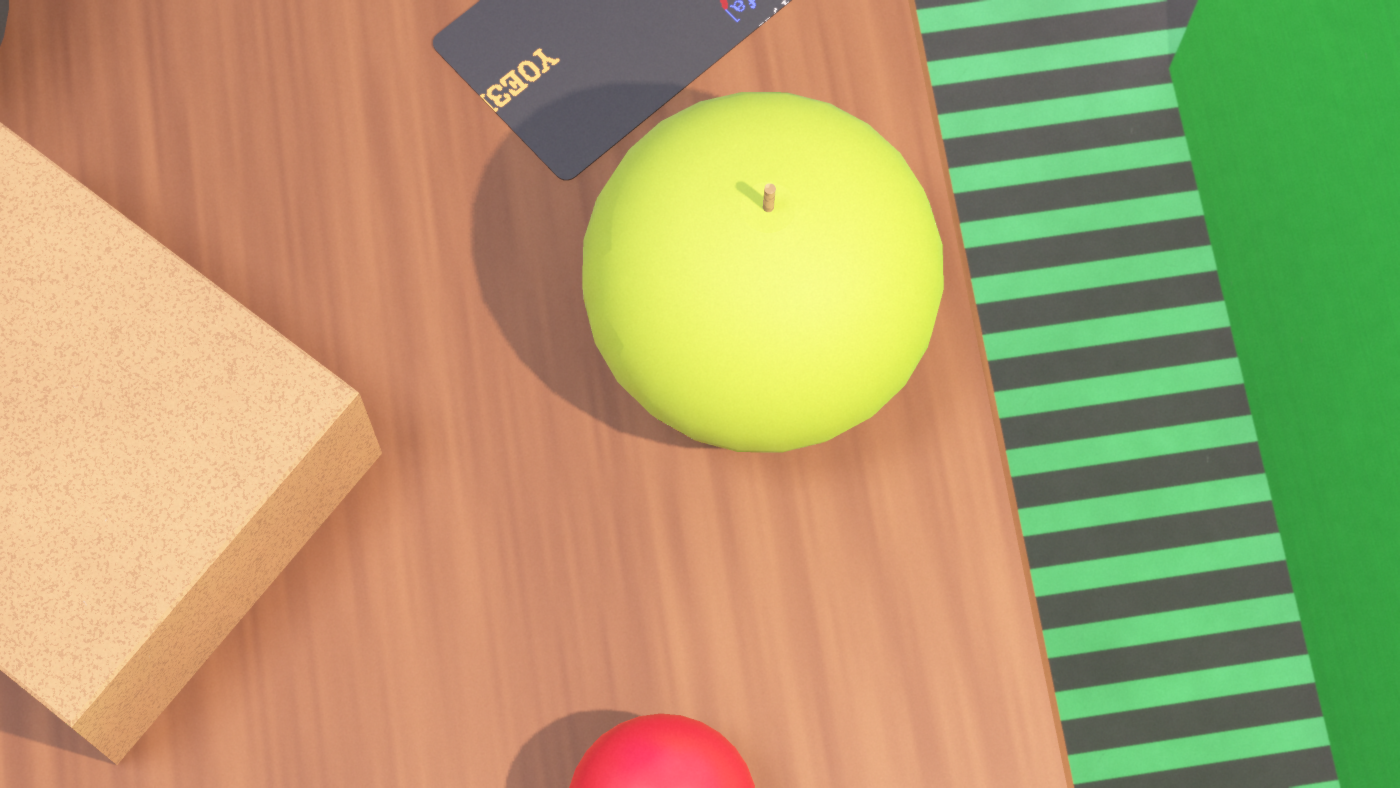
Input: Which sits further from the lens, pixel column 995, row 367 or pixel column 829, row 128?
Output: Pixel column 995, row 367.
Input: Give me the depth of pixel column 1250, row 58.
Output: 1.299 m.
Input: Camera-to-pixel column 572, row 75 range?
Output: 0.630 m.
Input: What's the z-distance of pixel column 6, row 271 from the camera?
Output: 0.561 m.
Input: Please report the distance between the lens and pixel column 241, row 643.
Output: 0.582 m.
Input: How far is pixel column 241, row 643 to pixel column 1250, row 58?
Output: 0.855 m.
